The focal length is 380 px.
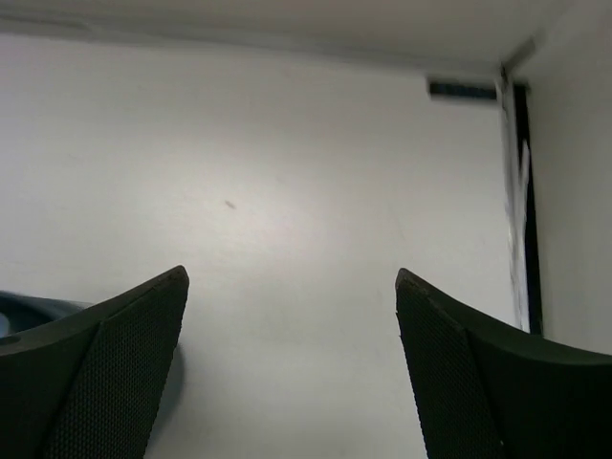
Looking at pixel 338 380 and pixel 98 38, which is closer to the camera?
pixel 338 380

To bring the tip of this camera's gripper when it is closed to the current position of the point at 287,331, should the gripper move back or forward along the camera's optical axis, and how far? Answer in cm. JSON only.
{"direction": "forward", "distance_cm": 32.6}

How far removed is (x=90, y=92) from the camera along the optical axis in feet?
1.651

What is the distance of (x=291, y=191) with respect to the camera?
0.509m

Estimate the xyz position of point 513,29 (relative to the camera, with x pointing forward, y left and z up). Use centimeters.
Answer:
(49.8, -27.8, 27.8)

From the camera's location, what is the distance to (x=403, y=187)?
0.527m

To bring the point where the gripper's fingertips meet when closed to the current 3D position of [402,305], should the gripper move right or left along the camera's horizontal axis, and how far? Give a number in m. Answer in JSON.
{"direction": "right", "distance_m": 0.042}

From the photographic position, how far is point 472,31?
50.7 centimetres

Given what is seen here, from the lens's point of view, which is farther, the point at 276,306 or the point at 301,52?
the point at 301,52

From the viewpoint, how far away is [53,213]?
1.544 feet

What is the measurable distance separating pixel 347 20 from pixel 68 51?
38.6cm

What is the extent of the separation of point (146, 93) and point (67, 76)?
0.108m

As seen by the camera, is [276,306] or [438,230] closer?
[276,306]

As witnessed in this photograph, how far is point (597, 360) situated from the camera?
61 mm

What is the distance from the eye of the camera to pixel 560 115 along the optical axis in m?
0.552

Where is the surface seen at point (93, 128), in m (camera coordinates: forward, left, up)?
(0.495, 0.284, 0.142)

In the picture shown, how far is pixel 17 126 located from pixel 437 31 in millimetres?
577

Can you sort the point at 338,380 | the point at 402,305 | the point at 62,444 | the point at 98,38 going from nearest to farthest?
the point at 62,444, the point at 402,305, the point at 338,380, the point at 98,38

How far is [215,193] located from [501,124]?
0.436 meters

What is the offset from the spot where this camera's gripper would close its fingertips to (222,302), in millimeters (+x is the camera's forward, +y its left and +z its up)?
(324, 100, -69)

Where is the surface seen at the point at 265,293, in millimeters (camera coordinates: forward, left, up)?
(481, 53, -74)

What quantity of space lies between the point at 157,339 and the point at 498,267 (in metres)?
0.514

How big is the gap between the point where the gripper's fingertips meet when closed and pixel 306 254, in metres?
0.347

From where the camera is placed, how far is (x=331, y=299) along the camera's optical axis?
0.489m

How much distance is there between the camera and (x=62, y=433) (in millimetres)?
74

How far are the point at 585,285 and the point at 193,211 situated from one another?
531 mm

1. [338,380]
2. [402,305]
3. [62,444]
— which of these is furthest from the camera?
[338,380]
